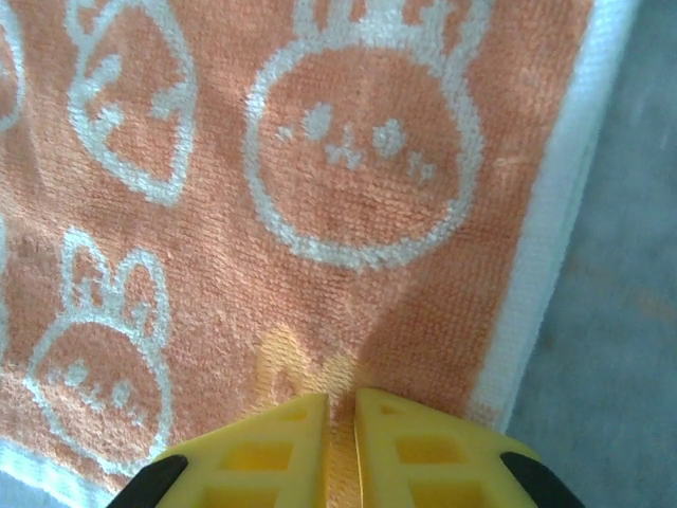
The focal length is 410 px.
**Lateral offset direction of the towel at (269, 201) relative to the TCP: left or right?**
left

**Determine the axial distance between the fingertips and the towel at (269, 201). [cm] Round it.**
2

